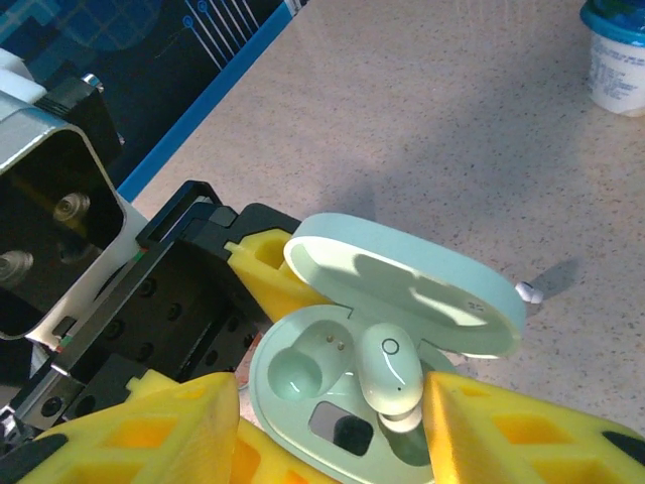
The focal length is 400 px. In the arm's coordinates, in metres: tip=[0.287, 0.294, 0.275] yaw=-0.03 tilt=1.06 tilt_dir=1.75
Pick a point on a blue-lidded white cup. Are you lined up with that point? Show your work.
Blue-lidded white cup: pixel (615, 20)
Spot straight below the gripper: (339, 397)
Offset right in the image: about 0.191 m
Offset up in the image: about 0.299 m
Image right, in the arm's axes = (cos(yaw), sin(yaw)) = (cos(-0.03), sin(-0.03)) = (1.000, -0.030)
Image up, in the arm's axes = (-sin(yaw), cos(yaw)) = (0.030, 1.000)
Move = offset right * image right + offset up * image up = 0.191 * (1.000, -0.030) + 0.299 * (0.030, 1.000) = (0.200, 0.293) m
Goal = tip + move = (0.287, 0.294) + (0.200, 0.293) = (0.487, 0.587) m
Distance to move = sqrt(0.200^2 + 0.293^2) = 0.355 m
Lined up (within 0.02 m)? 0.355 >= 0.02, so no
